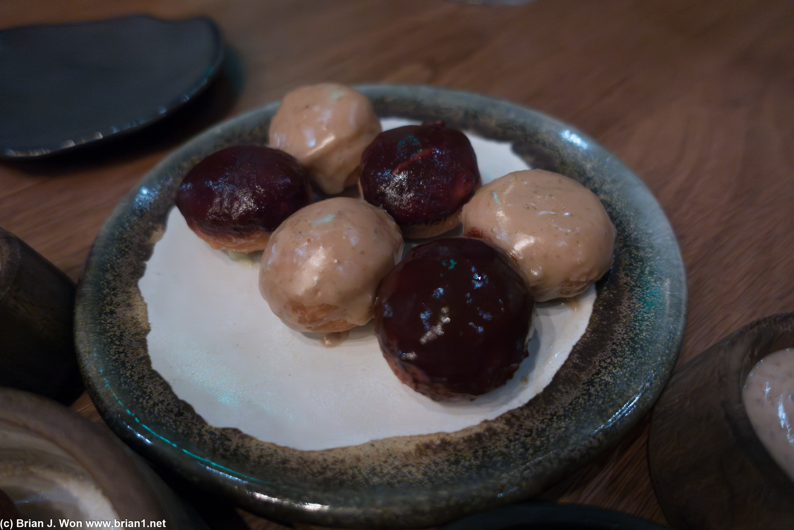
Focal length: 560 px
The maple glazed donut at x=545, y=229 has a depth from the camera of 0.182 metres.
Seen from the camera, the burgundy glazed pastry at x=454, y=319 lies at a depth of 0.160 metres.
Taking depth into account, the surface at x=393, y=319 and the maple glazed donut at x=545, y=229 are 0.059 metres apart.
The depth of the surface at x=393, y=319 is 0.166 metres.
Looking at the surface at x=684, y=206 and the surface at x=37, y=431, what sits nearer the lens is the surface at x=37, y=431.
